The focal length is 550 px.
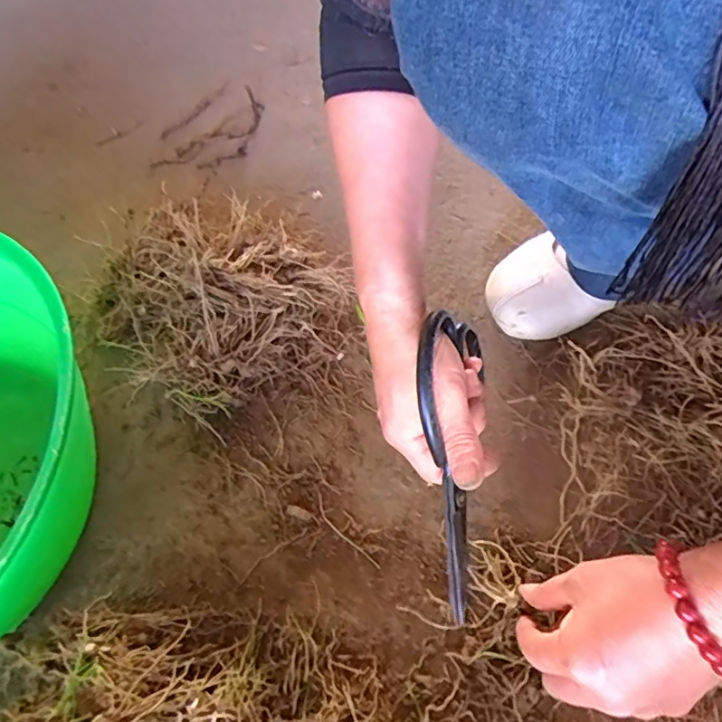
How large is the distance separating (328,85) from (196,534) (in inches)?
13.23

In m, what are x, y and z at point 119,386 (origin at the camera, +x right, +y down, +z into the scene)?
(-0.206, 0.022, 0.469)

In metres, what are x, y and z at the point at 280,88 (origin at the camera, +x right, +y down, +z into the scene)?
(-0.101, -0.343, 0.692)

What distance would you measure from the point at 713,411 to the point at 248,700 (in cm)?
36.9

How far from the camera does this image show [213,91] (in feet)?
2.30

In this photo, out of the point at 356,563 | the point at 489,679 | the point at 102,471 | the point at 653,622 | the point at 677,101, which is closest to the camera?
the point at 677,101

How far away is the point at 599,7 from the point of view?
0.15m

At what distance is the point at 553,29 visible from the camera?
0.15 metres

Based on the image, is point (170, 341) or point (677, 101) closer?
point (677, 101)

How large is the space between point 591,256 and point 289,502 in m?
0.28

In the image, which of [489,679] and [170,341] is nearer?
[489,679]

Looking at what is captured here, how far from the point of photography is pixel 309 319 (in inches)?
19.34

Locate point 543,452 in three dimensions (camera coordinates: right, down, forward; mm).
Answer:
(142, 72, 430)

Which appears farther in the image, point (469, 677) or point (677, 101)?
point (469, 677)

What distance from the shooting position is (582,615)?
295mm

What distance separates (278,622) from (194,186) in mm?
450

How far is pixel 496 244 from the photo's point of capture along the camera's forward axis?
542mm

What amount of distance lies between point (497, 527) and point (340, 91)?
32.2cm

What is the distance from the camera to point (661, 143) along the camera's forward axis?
0.18 m

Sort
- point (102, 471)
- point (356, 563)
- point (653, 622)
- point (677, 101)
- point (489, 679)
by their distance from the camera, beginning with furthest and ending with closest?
point (102, 471)
point (356, 563)
point (489, 679)
point (653, 622)
point (677, 101)

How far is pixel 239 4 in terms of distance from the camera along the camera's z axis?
2.507 ft

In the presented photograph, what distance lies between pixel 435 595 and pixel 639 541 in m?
0.14

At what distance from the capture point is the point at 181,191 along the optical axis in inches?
23.55
